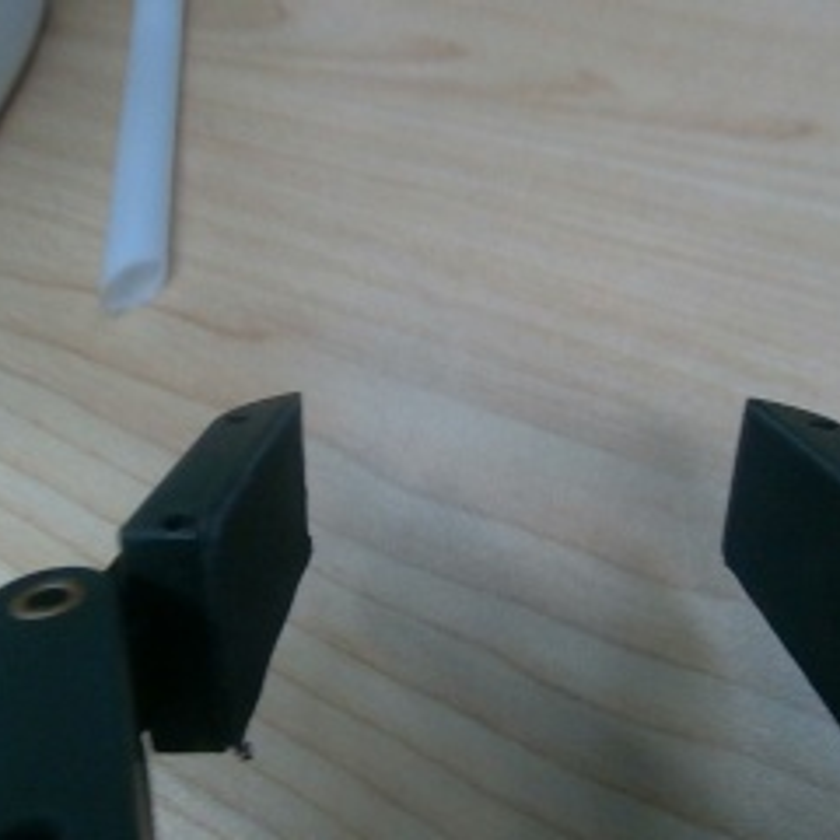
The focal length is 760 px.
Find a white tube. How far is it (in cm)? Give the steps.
Pixel: (141, 148)
Edges: (118, 152), (177, 159)
Apparent span = sqrt((177 - 118)^2 + (159 - 152)^2) = 59 px
True span ≈ 1.2 cm
Depth = focal length * true span / apparent span = 760 * 1.2 / 59 = 15.5 cm
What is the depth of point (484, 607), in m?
0.118
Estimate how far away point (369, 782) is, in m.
0.106
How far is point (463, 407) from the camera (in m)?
0.136
